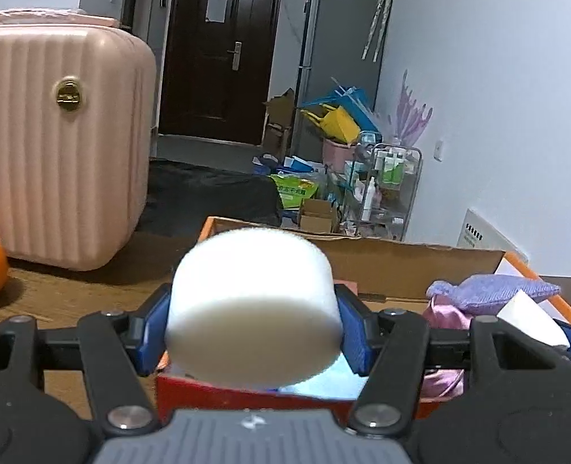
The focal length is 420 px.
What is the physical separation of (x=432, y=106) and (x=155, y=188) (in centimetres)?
136.3

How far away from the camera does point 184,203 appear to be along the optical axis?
46.62 inches

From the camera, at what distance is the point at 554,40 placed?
3.080 feet

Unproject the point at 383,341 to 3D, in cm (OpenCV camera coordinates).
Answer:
(2.5, 2.8, 10.5)

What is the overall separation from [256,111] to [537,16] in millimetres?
3844

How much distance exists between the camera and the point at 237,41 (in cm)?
429.1

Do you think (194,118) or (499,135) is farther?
(194,118)

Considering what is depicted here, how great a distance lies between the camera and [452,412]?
0.062m

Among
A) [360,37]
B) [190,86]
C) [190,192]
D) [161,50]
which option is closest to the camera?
[190,192]

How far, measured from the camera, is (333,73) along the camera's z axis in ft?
9.145

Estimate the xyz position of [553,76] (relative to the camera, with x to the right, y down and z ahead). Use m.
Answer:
(0.771, -0.414, 0.969)

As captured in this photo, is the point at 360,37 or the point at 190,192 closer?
the point at 190,192

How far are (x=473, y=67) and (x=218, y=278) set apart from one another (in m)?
1.674

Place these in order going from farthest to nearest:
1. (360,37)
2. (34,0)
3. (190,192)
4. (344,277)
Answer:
(360,37) → (34,0) → (190,192) → (344,277)

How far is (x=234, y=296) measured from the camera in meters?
0.118

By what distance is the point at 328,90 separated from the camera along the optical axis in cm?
283.0

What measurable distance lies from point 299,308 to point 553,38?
4.130ft

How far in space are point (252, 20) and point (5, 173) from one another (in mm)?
4479

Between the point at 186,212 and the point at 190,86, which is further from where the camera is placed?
the point at 190,86

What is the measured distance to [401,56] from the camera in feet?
7.711

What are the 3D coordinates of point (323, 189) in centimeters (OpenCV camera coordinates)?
(24.0, -26.8, 268.6)

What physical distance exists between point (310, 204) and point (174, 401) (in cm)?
215.3

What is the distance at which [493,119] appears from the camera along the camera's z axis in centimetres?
132.1
